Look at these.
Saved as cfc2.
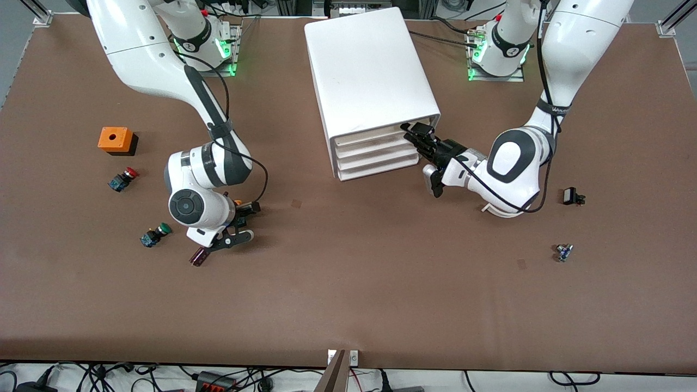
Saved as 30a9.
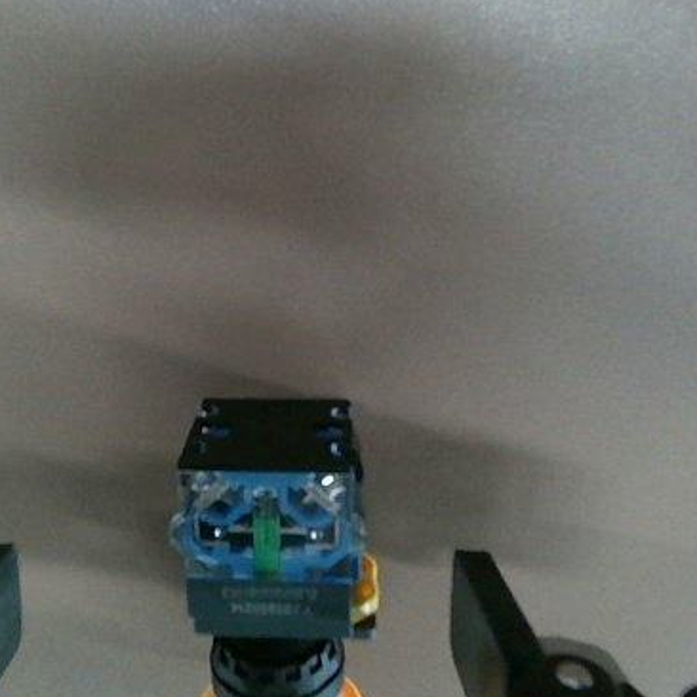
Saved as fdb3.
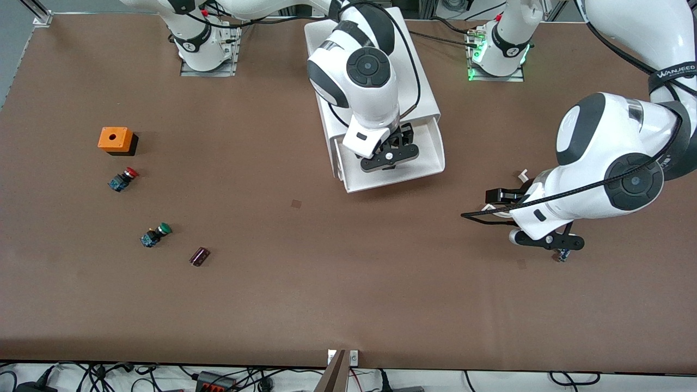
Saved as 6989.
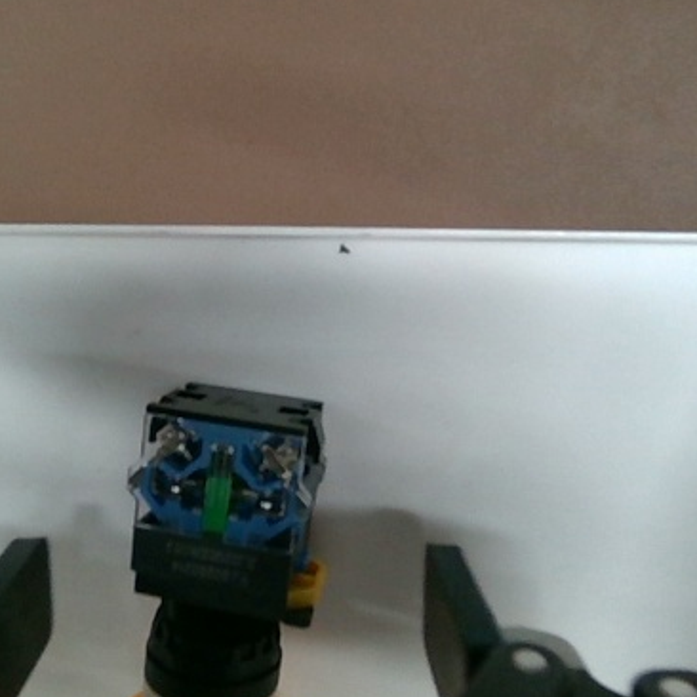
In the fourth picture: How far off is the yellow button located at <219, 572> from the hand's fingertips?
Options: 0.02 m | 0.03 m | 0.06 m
0.03 m
